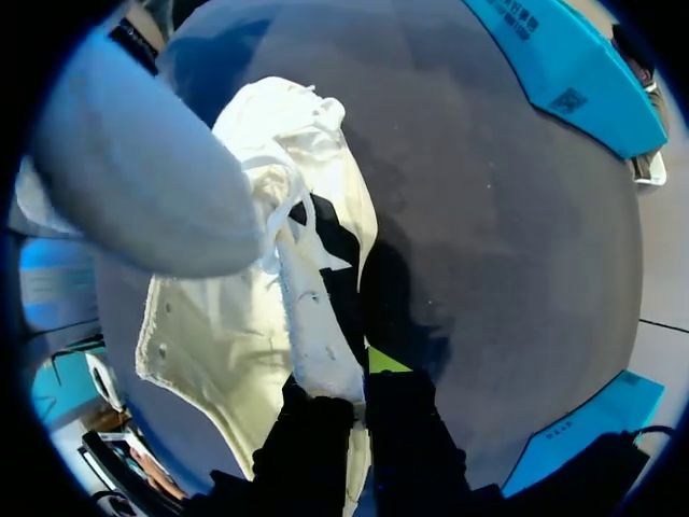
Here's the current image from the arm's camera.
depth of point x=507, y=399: 0.163 metres
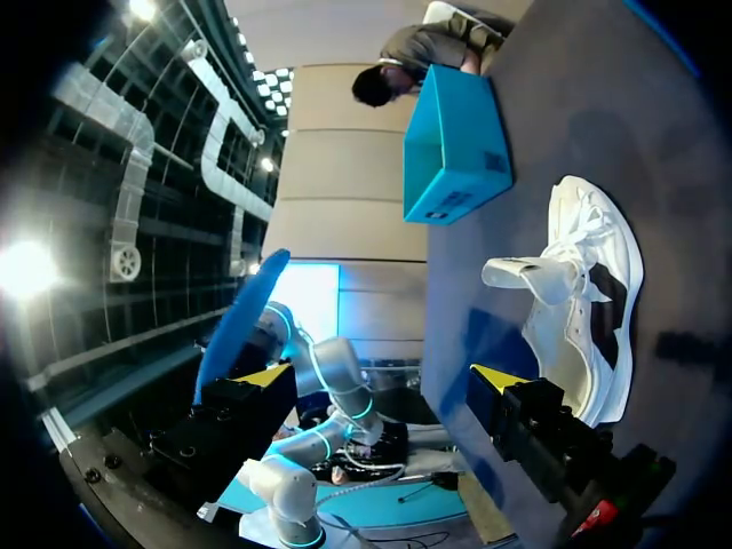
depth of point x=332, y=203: 2.138 metres
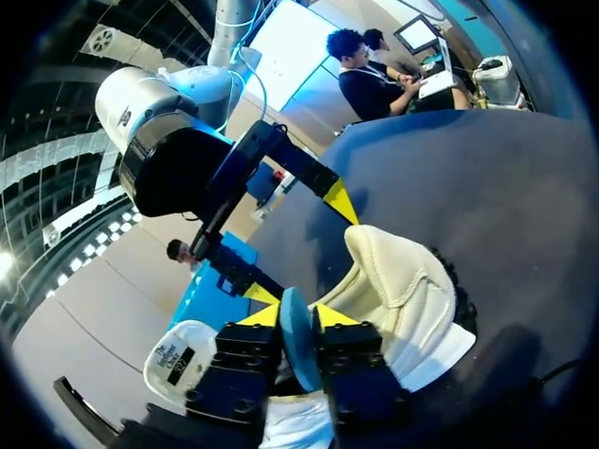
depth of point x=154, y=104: 0.119 metres
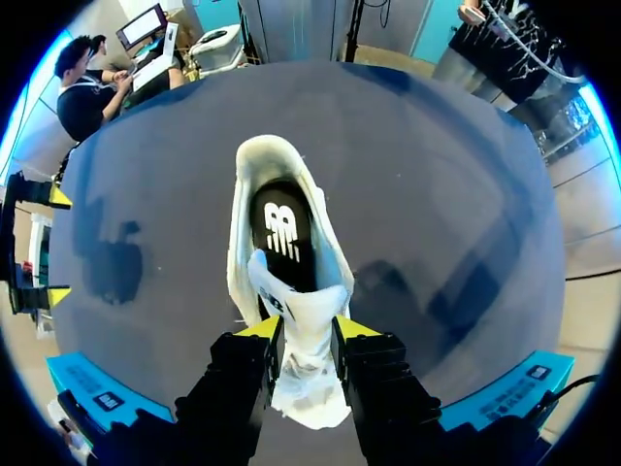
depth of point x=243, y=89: 0.286 metres
